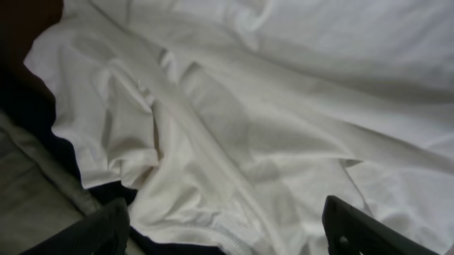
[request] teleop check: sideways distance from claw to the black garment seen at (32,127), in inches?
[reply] Just about 9 inches to the left.
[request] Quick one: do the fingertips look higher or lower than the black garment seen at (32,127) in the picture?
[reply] In the picture, the fingertips appear lower than the black garment seen at (32,127).
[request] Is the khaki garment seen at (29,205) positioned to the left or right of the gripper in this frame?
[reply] That's left.
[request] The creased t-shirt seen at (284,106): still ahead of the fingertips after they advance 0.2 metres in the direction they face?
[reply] Nope.
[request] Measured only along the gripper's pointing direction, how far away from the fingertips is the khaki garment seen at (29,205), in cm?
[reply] Still 12 centimetres.
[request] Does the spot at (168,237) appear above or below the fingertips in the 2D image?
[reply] In the 2D image, the spot at (168,237) is below the fingertips.
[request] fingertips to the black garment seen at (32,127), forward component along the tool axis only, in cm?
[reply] About 16 centimetres along the axis.
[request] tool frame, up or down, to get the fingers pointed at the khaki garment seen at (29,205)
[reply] Move the gripper down.
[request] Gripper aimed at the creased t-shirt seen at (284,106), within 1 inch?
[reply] Nope.
